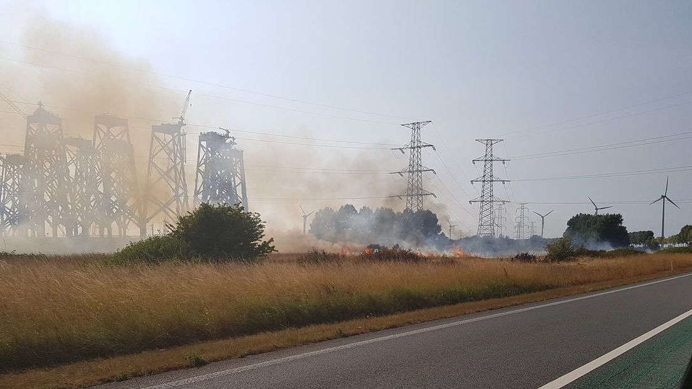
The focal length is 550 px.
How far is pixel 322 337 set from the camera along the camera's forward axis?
37.4 feet

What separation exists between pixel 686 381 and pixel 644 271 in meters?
43.8

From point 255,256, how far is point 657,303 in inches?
733

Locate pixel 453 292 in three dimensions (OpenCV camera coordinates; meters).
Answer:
(3.91, 3.56, 20.11)

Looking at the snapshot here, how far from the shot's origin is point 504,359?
8.89m

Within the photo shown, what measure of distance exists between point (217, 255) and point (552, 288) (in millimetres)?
16529

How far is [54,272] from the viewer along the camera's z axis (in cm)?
1450

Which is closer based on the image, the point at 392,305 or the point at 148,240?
the point at 392,305

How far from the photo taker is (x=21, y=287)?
12.1m

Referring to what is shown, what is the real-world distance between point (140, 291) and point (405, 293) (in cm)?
853

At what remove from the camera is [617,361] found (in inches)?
341

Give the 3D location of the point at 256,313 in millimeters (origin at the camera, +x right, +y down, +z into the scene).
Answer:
(-2175, 2872, 13383)

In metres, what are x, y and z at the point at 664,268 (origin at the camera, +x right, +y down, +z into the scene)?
(28.29, 6.54, 49.12)

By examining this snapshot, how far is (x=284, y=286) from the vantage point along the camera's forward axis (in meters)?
15.9

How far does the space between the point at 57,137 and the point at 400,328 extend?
70.6m

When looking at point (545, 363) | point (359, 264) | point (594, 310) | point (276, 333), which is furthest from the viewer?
point (359, 264)

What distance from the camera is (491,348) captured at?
9.85m

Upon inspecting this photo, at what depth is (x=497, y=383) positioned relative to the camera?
732 centimetres

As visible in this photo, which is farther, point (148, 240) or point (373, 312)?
point (148, 240)

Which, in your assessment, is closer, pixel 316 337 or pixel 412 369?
pixel 412 369

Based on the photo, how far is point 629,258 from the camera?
5722 cm

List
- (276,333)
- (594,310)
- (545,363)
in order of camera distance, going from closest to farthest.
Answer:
(545,363), (276,333), (594,310)

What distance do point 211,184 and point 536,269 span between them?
180ft
